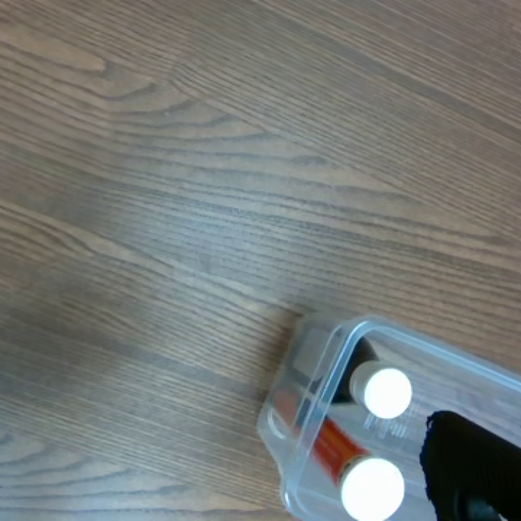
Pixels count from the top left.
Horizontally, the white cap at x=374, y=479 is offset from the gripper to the right.
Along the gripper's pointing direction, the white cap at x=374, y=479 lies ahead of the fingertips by ten centimetres.
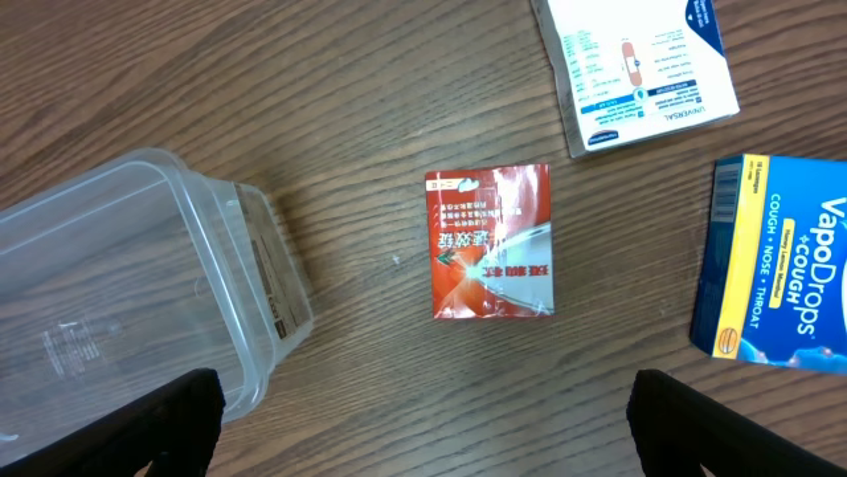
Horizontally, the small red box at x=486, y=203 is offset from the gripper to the right.
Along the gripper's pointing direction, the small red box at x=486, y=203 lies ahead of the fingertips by sixteen centimetres.
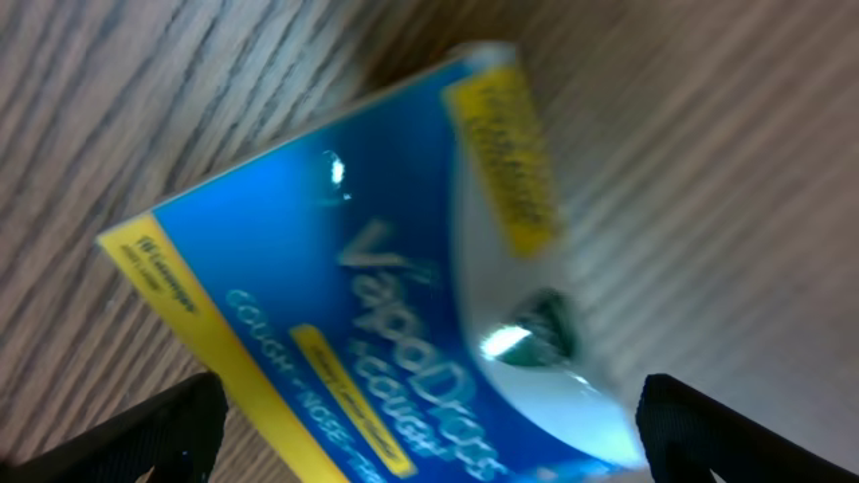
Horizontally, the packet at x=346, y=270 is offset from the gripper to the left.
